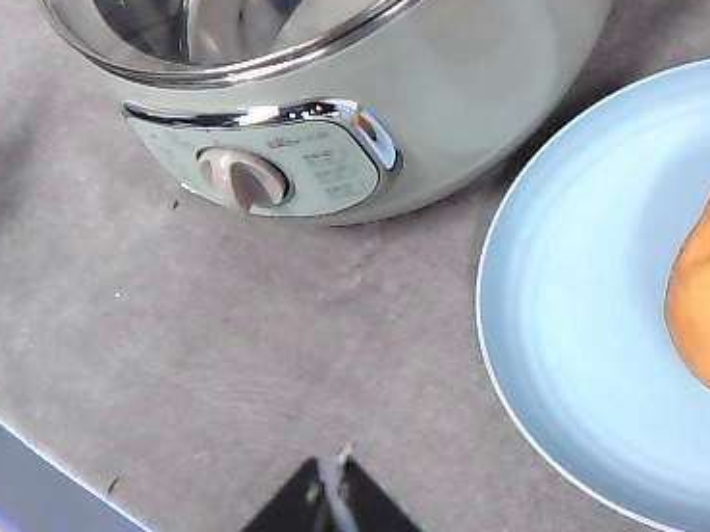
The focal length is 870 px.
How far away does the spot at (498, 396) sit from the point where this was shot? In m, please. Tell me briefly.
The spot at (498, 396) sits 0.376m from the camera.
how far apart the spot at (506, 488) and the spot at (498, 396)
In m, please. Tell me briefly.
The straight-line distance between the spot at (506, 488) and the spot at (498, 396) is 0.040m.
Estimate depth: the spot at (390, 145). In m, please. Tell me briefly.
Relative to the camera, the spot at (390, 145) sits at a depth of 0.354m.
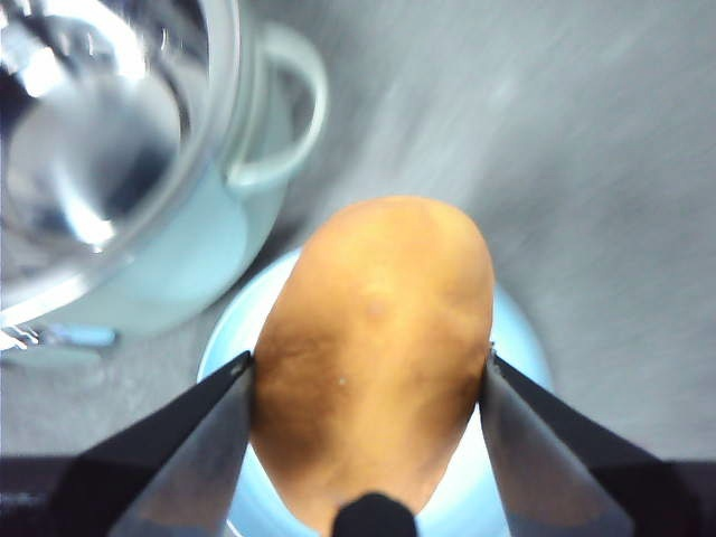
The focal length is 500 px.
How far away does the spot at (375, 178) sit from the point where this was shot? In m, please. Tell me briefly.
The spot at (375, 178) sits 0.341m from the camera.
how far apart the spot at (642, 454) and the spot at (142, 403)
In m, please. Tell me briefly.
The straight-line distance between the spot at (642, 454) and the spot at (142, 403) is 0.303m.
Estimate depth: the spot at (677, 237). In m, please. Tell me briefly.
Relative to the camera, the spot at (677, 237) sits at a depth of 0.332m.
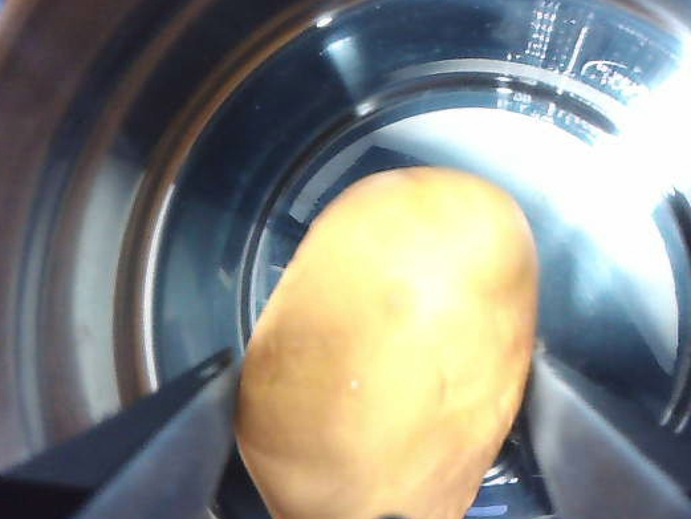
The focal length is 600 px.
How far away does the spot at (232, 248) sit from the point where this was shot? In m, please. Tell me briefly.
The spot at (232, 248) sits 0.189m from the camera.
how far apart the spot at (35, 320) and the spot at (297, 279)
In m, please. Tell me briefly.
The straight-line distance between the spot at (35, 320) and the spot at (297, 279) is 0.065m.
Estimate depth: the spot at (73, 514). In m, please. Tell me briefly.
Relative to the camera, the spot at (73, 514) sits at a depth of 0.081m.
